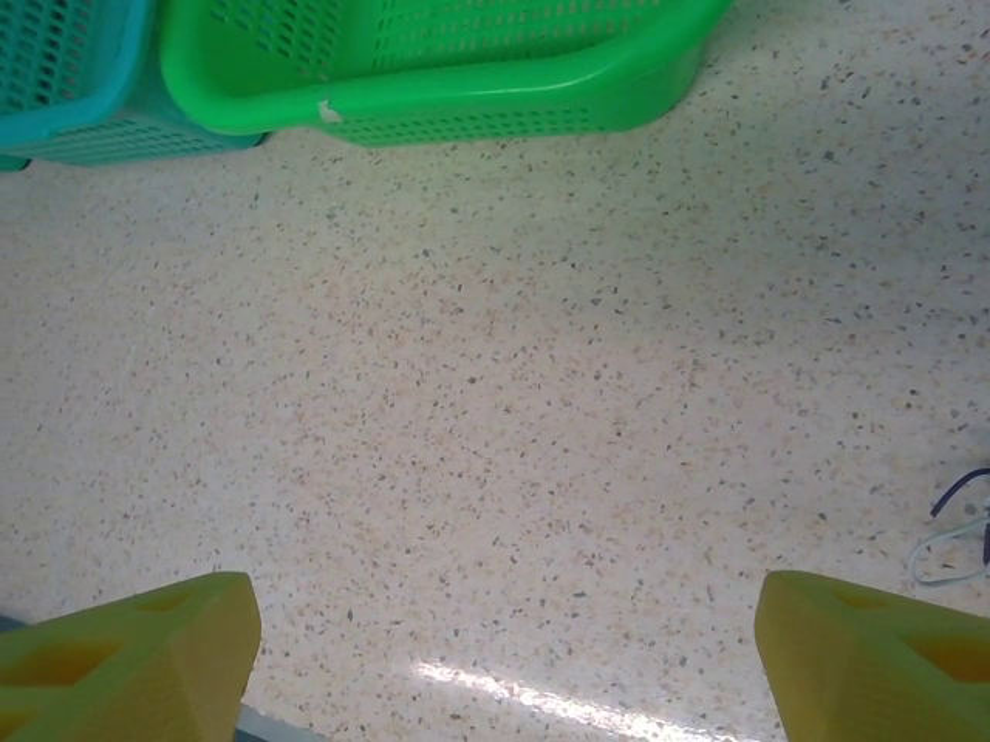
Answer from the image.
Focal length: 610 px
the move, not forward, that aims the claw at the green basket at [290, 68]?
11.3 cm to the left and 7.8 cm up

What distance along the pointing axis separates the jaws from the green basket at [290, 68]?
approx. 29.0 cm

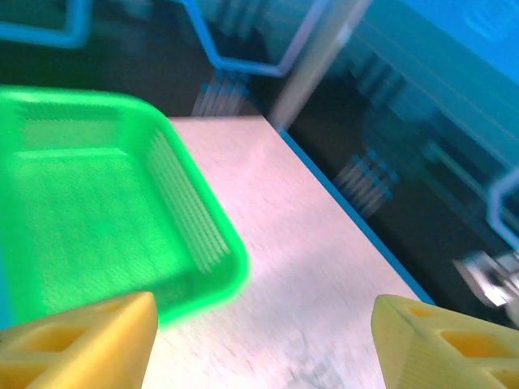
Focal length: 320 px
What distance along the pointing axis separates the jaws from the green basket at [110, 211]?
approx. 33.7 cm

